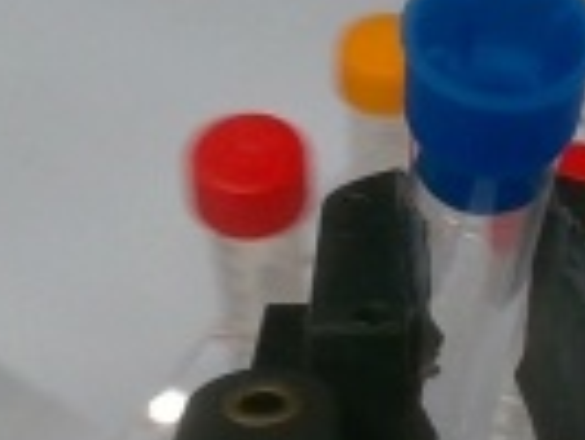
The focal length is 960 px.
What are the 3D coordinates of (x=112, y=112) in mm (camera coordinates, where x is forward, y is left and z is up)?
(367, 67, 41)

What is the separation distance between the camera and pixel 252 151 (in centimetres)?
16.1

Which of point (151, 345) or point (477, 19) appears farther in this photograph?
point (151, 345)

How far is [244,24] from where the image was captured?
40.2 centimetres

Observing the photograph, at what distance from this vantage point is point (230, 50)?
0.390m

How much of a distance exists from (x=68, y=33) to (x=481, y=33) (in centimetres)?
35.9

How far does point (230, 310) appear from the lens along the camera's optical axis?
7.44 inches

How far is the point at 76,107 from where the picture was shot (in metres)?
0.371

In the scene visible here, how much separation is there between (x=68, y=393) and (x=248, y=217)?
146 mm

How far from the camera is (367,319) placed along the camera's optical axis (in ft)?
0.251

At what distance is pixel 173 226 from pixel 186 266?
0.061 feet

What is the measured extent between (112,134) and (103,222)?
0.145ft

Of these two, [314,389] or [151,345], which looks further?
[151,345]

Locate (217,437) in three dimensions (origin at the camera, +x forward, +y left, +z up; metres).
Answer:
(0.067, 0.005, -0.015)

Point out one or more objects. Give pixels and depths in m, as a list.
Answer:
- blue cap (499, 77): 0.066 m

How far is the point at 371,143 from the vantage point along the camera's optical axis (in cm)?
20.0

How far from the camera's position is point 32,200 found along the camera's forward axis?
33.8cm
